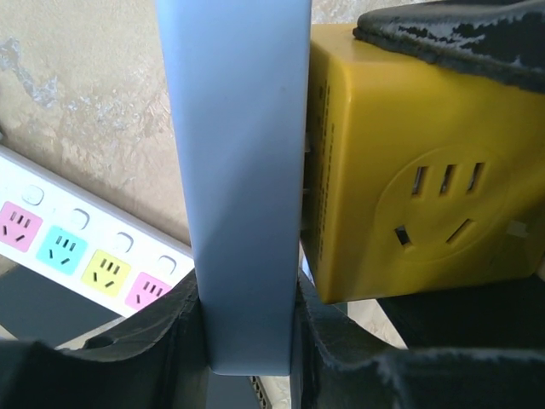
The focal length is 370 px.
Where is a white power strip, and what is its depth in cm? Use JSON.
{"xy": [0, 200], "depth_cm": 30.4}
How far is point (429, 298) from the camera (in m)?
0.097
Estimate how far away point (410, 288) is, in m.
0.091
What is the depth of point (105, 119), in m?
0.299
